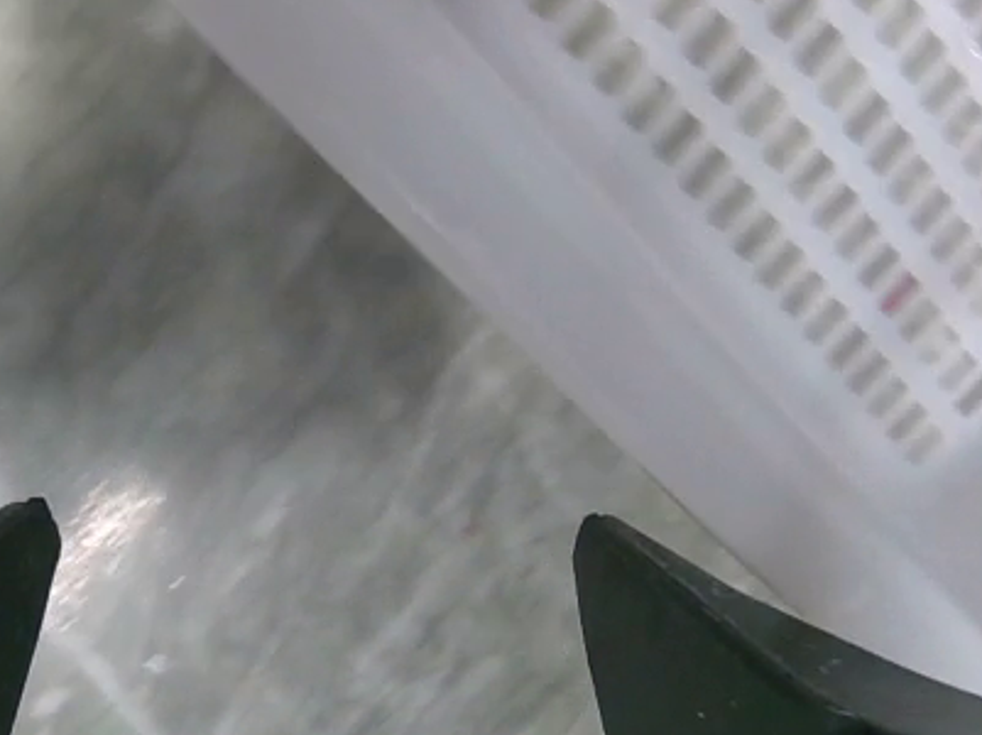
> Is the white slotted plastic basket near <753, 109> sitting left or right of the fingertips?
right
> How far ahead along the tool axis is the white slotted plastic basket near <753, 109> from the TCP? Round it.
8 centimeters
